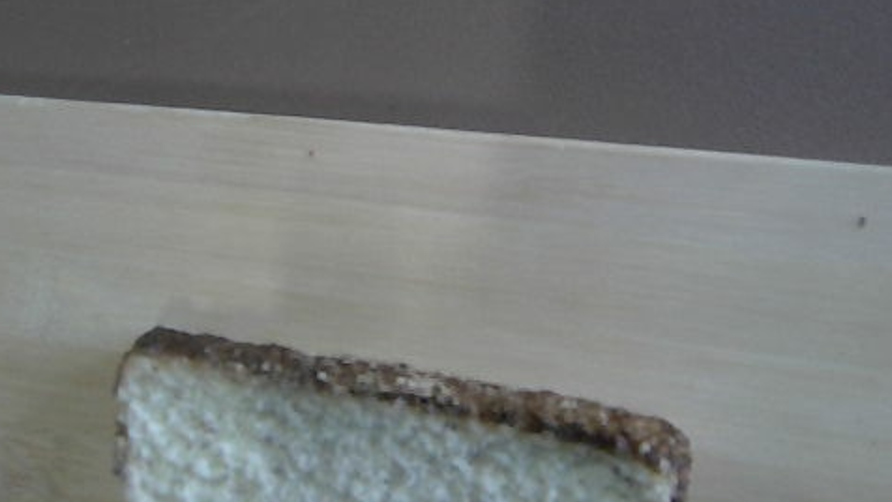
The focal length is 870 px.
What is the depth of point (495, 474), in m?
0.15
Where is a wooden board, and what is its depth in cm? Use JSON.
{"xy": [844, 326], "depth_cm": 15.4}
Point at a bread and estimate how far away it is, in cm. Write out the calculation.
Pixel: (285, 474)
Edges: (116, 466), (686, 482)
Span in pixels = sqrt((686 - 116)^2 + (482 - 466)^2) = 570 px
Physical span: about 10.9 cm
Depth = focal length * physical span / span in pixels = 870 * 10.9 / 570 = 16.6 cm
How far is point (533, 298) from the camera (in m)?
0.17
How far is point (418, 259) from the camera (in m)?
0.17
